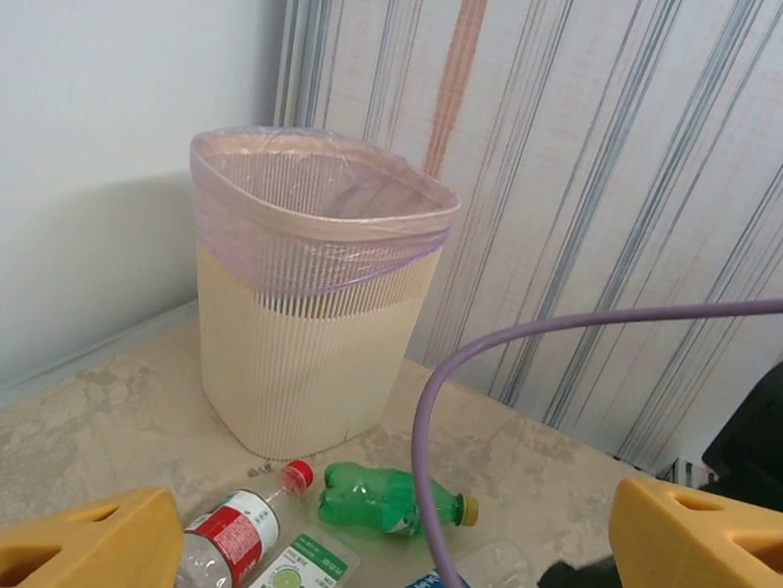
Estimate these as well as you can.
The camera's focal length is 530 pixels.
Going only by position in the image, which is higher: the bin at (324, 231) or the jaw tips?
the bin at (324, 231)
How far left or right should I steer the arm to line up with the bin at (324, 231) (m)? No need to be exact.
left: 0.05
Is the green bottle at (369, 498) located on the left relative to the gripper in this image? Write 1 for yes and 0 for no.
1
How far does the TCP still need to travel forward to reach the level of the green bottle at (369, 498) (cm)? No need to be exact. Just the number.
31
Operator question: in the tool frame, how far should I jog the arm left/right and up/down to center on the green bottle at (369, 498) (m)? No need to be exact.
left: 0.02, down: 0.31
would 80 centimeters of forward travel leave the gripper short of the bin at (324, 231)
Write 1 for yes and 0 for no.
0
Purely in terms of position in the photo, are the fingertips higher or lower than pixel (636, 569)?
higher
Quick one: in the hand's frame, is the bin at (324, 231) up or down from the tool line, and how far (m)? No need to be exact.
down: 0.06
